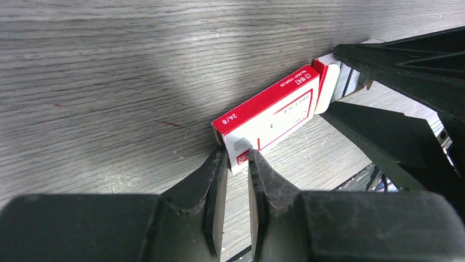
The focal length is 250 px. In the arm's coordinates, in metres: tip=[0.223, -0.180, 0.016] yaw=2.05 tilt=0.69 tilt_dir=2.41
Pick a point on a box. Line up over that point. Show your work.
Box: at (268, 117)
Going straight down, the gripper lands at: (235, 152)
Gap right in the image: about 0.016 m
Gap up in the image: about 0.023 m
Image right, in the arm's axes = (cos(yaw), sin(yaw)) = (cos(2.05), sin(2.05)) = (-0.461, 0.887)
Image up, in the arm's axes = (-sin(yaw), cos(yaw)) = (-0.887, -0.461)
Move = gap right * image right + gap up * image up = 0.016 * (-0.461, 0.887) + 0.023 * (-0.887, -0.461) = (-0.028, 0.004) m
Goal = tip + move = (0.223, -0.180) + (-0.028, 0.004) = (0.195, -0.176) m
Distance to move = sqrt((-0.028)^2 + 0.004^2) = 0.028 m
Lined up to begin with (within 0.02 m)? 0.028 >= 0.02, so no
